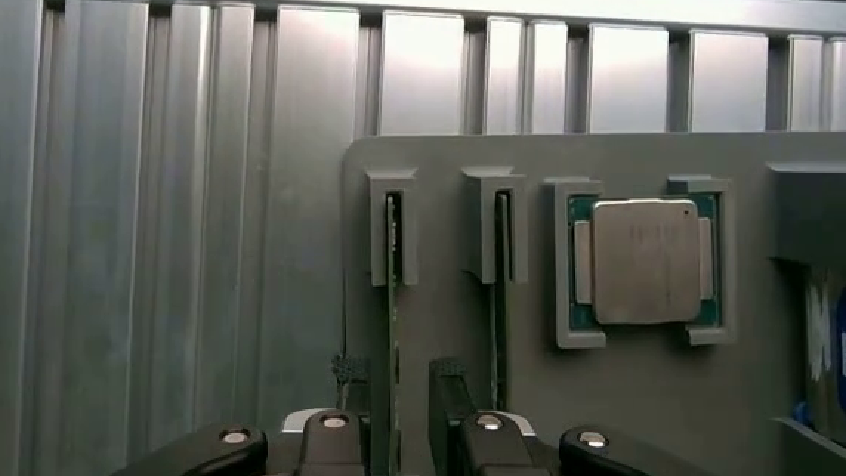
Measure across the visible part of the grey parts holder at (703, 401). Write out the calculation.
Real size ~ 17.1 cm
Opposite edges: (346, 320), (800, 314)
Size in pixels = sqrt((800 - 346)**2 + (320 - 314)**2) = 454 px
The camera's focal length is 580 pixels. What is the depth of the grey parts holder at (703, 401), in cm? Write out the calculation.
Depth = focal length * real size / size in pixels = 580 * 17.1 / 454 = 21.8 cm
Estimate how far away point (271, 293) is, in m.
0.217
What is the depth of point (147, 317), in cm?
21.6
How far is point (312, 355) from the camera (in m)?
0.216
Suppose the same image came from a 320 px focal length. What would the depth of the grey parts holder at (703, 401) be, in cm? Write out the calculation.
Depth = focal length * real size / size in pixels = 320 * 17.1 / 454 = 12.1 cm
